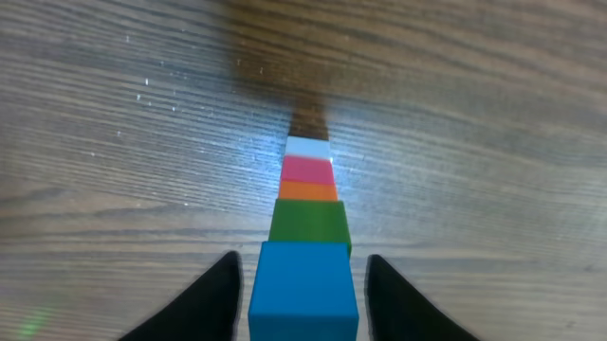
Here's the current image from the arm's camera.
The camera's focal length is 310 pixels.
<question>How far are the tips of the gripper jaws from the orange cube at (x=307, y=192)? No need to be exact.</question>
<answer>Roughly 3 cm</answer>
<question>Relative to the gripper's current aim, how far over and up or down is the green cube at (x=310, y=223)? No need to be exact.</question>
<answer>Right 0 cm; up 1 cm</answer>
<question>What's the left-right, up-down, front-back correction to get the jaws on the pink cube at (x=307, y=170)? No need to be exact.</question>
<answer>Right 0 cm; up 1 cm; forward 5 cm</answer>
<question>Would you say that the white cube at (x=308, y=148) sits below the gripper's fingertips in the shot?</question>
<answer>No</answer>
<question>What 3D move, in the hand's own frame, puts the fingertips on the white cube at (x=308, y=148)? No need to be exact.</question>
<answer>Right 0 cm; up 0 cm; forward 9 cm</answer>
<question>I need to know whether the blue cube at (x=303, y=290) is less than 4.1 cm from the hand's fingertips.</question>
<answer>Yes</answer>
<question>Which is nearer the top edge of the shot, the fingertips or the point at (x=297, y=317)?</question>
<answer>The fingertips</answer>
